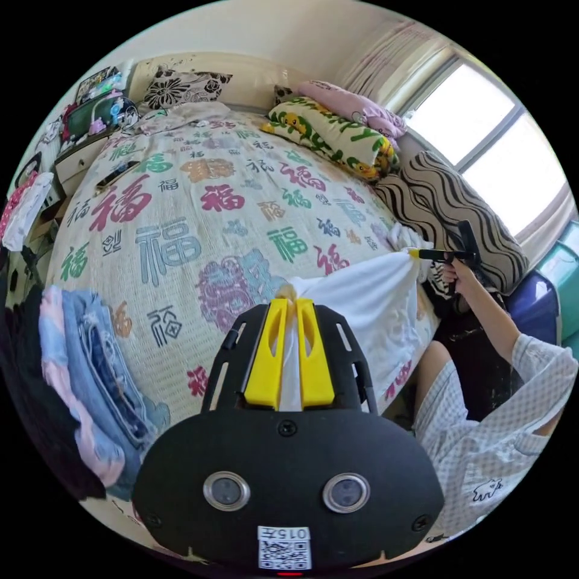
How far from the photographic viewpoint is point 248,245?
1.512 feet

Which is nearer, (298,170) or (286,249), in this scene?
(286,249)

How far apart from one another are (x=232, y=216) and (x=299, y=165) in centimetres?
64.1

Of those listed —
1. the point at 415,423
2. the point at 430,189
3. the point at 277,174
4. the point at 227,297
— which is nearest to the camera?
the point at 227,297

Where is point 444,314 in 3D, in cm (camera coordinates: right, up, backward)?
(91.0, -12.1, -77.0)

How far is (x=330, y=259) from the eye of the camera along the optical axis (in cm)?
56.2

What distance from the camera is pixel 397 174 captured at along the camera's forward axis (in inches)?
42.61

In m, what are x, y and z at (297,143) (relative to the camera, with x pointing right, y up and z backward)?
(0.032, 1.191, -1.026)

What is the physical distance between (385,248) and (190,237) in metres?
0.852

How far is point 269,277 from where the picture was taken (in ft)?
1.451

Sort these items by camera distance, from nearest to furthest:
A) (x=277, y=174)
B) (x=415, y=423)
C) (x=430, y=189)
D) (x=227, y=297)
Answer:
(x=227, y=297) → (x=415, y=423) → (x=277, y=174) → (x=430, y=189)

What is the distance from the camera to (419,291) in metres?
0.784

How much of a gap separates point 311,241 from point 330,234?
0.111m

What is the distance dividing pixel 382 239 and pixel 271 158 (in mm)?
744

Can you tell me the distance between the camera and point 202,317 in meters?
0.336

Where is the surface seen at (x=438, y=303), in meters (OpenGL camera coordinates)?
(0.837, -0.054, -0.760)

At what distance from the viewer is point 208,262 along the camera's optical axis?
39.4 cm

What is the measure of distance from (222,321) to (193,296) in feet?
0.292

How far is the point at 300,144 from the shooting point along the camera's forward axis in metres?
1.027

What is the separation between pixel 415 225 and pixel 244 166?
1.235m

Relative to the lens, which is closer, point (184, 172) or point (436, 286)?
point (184, 172)

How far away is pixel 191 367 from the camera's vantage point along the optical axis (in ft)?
0.946

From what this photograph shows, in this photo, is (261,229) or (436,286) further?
(436,286)
